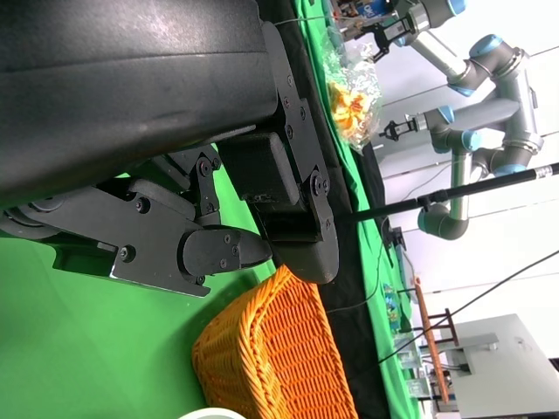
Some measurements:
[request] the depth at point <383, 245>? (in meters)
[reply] It's about 1.209 meters away.
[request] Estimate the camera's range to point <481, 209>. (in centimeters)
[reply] About 191.1 centimeters.
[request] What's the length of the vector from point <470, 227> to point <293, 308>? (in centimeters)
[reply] About 182.2 centimeters, straight-line.
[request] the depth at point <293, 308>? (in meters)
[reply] That's 0.451 meters.
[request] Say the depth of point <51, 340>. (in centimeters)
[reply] Approximately 21.5 centimeters.
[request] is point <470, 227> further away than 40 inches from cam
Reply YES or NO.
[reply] YES
